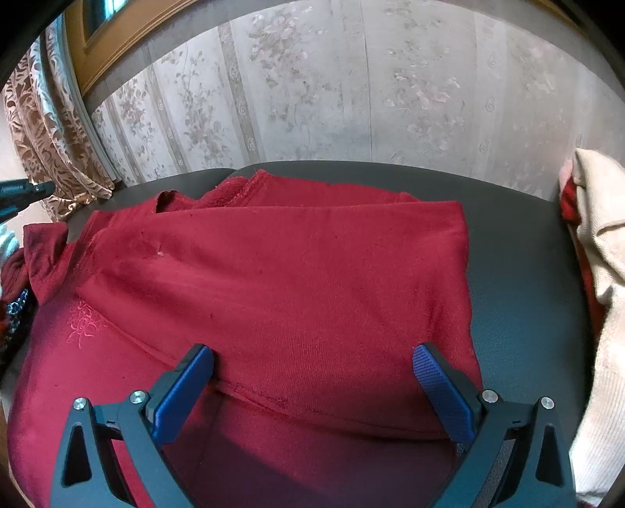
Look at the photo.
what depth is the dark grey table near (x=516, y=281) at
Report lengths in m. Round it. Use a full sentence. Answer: In camera coordinates, the dark grey table near (x=516, y=281) has a depth of 0.14 m.
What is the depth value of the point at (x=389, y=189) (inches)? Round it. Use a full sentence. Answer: The camera sees the point at (x=389, y=189) at a depth of 9 in.
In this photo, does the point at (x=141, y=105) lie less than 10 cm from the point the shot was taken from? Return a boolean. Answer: false
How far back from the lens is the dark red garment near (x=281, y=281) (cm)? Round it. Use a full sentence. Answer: From where the picture was taken, the dark red garment near (x=281, y=281) is about 14 cm away.
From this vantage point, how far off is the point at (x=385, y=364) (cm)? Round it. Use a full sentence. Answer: The point at (x=385, y=364) sits 11 cm from the camera.
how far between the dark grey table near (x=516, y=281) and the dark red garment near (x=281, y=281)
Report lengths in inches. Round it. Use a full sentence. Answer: Between the dark grey table near (x=516, y=281) and the dark red garment near (x=281, y=281), the distance is 7 in.
